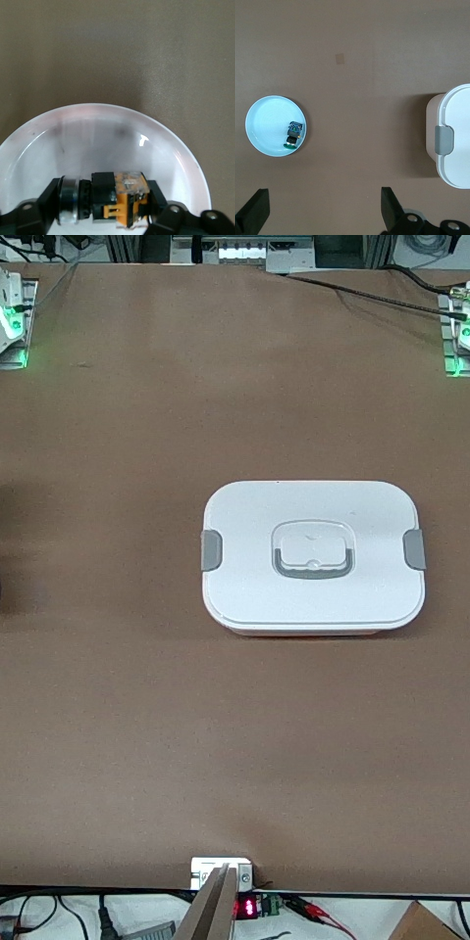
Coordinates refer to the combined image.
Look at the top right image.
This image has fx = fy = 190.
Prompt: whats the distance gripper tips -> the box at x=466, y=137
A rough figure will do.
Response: roughly 38 centimetres

